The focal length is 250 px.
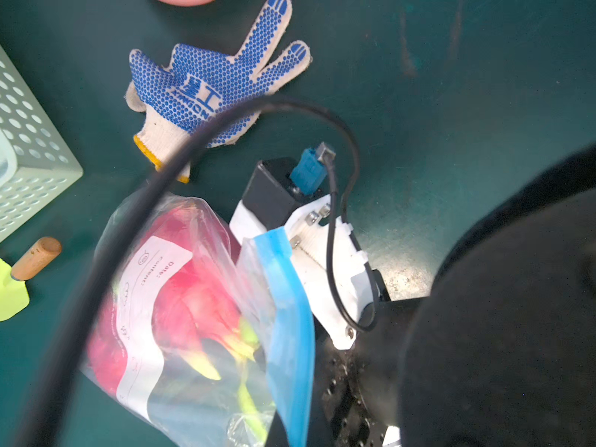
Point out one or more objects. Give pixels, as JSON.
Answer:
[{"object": "dragon fruit", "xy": [190, 294]}, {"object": "blue zip strip", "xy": [284, 309]}]

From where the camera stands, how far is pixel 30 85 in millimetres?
290

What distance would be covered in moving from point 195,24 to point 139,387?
0.34 metres

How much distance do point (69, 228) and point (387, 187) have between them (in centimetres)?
38.8

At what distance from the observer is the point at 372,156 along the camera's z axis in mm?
274

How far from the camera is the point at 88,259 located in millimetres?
316

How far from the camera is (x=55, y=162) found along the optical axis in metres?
0.27

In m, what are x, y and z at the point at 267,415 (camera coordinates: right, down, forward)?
(-0.025, 0.147, 0.198)

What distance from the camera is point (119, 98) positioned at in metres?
0.28

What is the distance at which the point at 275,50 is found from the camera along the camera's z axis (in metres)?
0.26

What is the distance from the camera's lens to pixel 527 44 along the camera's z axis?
0.821ft

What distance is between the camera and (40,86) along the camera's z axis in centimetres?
28.9

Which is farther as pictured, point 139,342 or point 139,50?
point 139,50

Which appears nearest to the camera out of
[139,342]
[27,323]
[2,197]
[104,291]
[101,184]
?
[104,291]

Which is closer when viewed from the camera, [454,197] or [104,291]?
[104,291]

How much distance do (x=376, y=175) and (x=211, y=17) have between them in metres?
0.23

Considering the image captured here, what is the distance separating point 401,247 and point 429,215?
0.144ft

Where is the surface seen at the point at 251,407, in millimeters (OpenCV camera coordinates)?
(-39, 146, 204)
